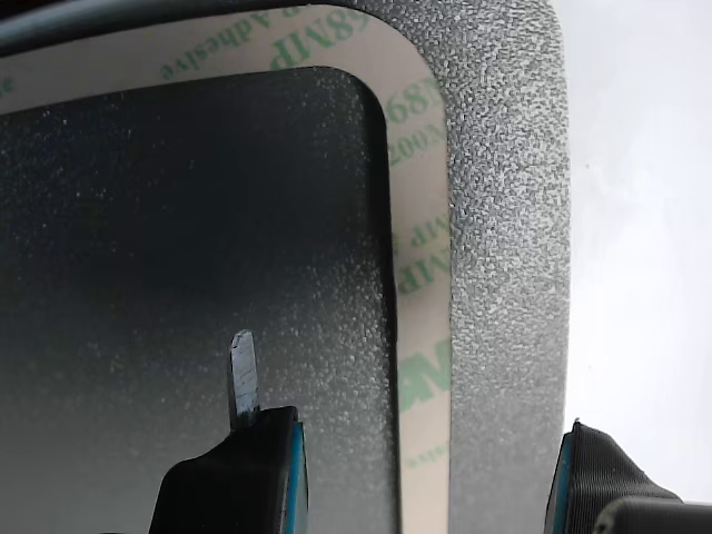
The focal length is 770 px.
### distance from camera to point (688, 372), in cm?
~17.1 centimeters

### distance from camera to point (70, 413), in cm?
~15.7 centimeters

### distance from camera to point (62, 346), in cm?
~14.9 centimeters

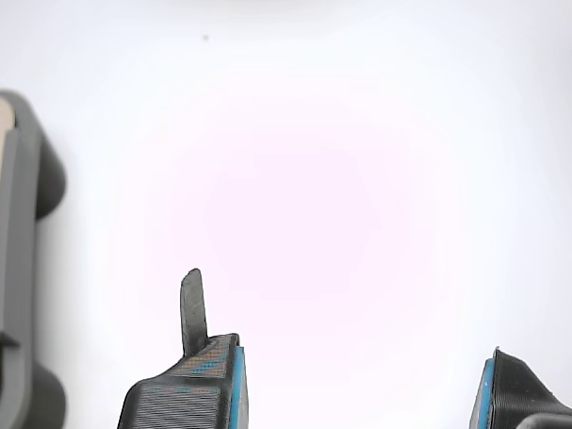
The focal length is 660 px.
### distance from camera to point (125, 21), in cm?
~37.1 centimeters

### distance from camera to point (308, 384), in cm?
~27.4 centimeters

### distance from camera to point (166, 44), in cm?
~36.0 centimeters

